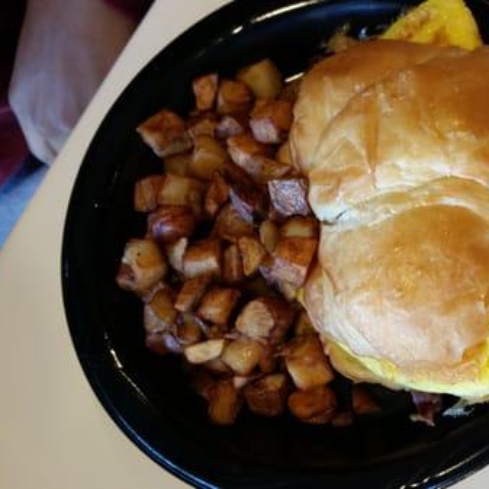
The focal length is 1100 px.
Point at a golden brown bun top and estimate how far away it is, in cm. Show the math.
Pixel: (434, 196)
Edge pixels: (388, 359), (475, 51)
Size in pixels = sqrt((475 - 388)**2 + (359 - 51)**2) = 320 px
True size ~ 12.6 cm
Depth = focal length * true size / size in pixels = 1100 * 12.6 / 320 = 43.3 cm
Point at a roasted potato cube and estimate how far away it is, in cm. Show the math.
Pixel: (306, 362)
Edge pixels: (295, 338), (319, 385)
Size in pixels = sqrt((319 - 295)**2 + (385 - 338)**2) = 53 px
True size ~ 2.3 cm
Depth = focal length * true size / size in pixels = 1100 * 2.3 / 53 = 47.7 cm
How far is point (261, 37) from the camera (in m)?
0.527
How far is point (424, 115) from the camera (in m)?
0.435
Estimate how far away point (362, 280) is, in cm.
43.1
